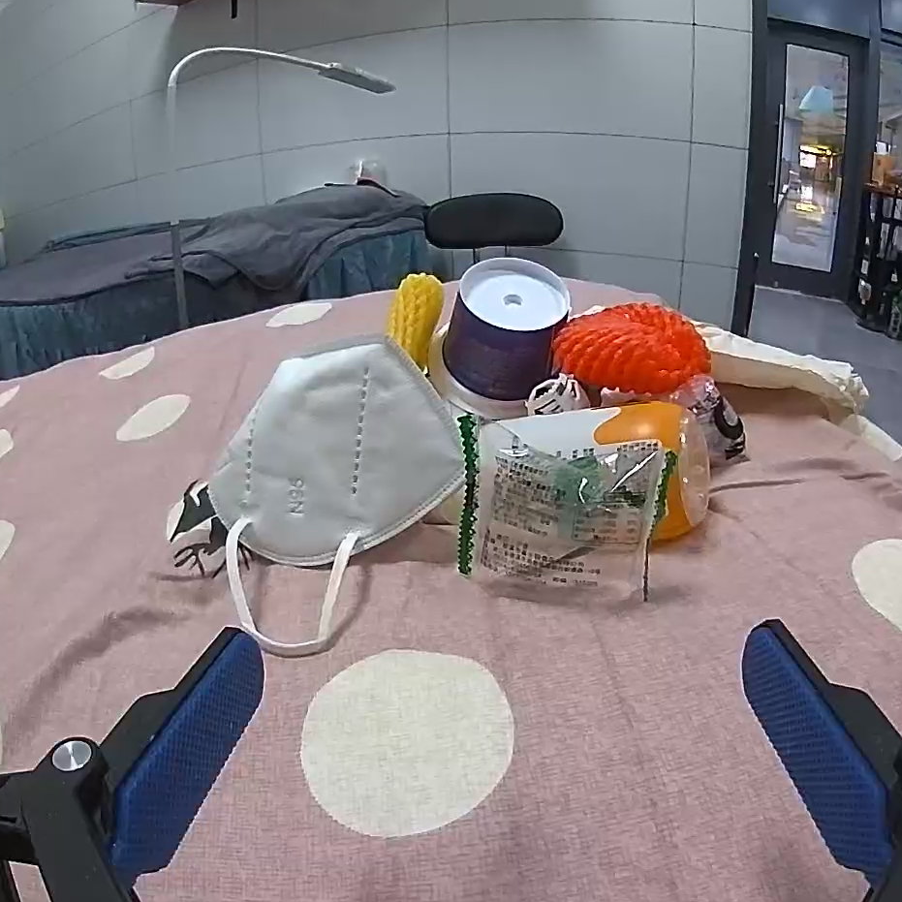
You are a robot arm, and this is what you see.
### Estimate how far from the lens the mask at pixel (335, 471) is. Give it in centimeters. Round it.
24 centimeters, roughly.

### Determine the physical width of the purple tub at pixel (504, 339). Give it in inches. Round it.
Around 2 inches, I'd say.

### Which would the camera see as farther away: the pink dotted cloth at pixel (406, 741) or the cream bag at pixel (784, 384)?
The cream bag is more distant.

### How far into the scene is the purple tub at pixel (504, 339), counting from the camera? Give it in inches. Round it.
Roughly 12 inches.

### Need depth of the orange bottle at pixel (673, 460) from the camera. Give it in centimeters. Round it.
The depth is 22 centimeters.

